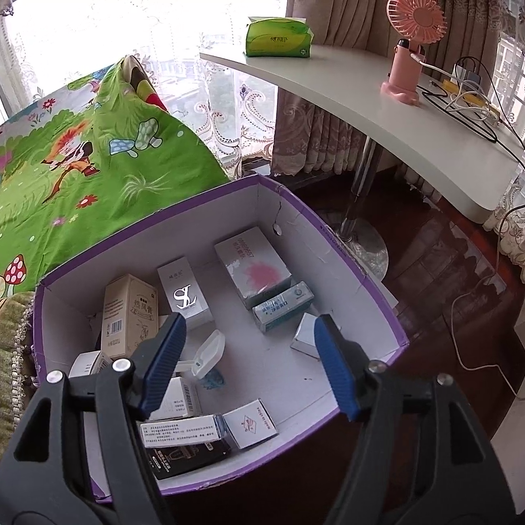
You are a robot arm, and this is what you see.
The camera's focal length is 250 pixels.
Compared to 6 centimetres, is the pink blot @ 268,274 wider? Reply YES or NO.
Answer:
NO
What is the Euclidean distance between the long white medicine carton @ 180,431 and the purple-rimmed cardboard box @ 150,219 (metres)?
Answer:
The segment joining the long white medicine carton @ 180,431 and the purple-rimmed cardboard box @ 150,219 has a length of 0.213 metres.
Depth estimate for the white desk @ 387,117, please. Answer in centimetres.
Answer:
The distance from the camera to the white desk @ 387,117 is 21.5 centimetres.
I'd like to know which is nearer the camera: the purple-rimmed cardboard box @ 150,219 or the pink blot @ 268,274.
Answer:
Of the purple-rimmed cardboard box @ 150,219 and the pink blot @ 268,274, the lower depth value goes to the purple-rimmed cardboard box.
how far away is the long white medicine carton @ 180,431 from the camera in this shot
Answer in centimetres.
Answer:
Looking through the camera, the long white medicine carton @ 180,431 is about 16.8 centimetres away.
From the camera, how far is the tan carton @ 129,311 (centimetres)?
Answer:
The estimated depth of the tan carton @ 129,311 from the camera is 23.9 centimetres.
